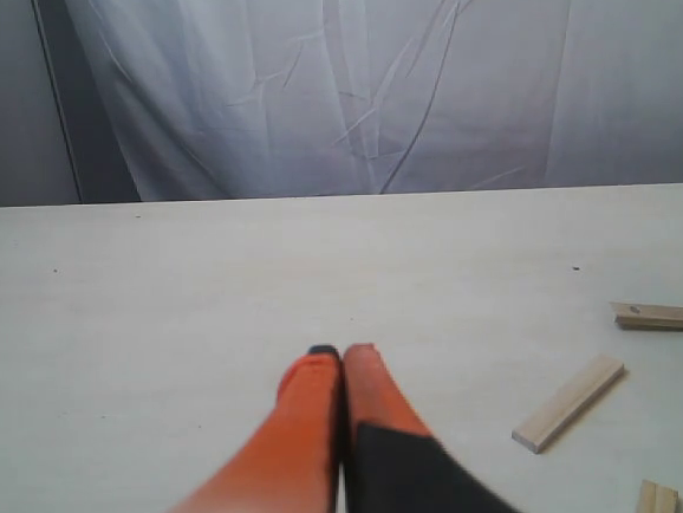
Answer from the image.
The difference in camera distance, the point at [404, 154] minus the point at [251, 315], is thirty-six centimetres.
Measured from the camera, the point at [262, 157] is eighty-six centimetres away.
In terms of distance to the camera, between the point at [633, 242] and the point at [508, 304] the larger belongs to the point at [633, 242].
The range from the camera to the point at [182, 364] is forty-three centimetres.
